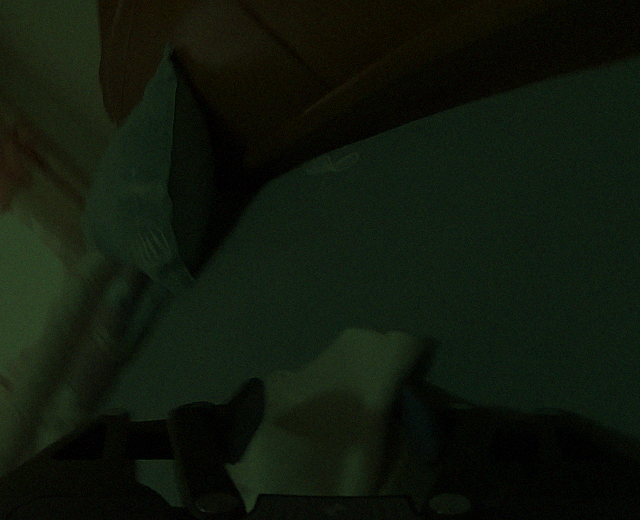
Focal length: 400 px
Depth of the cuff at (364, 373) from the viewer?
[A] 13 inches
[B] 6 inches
B
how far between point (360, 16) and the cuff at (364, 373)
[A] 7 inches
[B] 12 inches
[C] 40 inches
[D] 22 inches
B
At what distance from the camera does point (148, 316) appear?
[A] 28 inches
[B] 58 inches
A
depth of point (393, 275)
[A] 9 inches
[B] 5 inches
A
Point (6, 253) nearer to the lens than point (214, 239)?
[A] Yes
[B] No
B
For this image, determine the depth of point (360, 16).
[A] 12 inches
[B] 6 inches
A
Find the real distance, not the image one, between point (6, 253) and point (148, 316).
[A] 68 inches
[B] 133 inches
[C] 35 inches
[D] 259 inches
A
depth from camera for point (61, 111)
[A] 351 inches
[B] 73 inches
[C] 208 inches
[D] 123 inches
B
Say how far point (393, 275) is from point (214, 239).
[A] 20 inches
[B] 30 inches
A
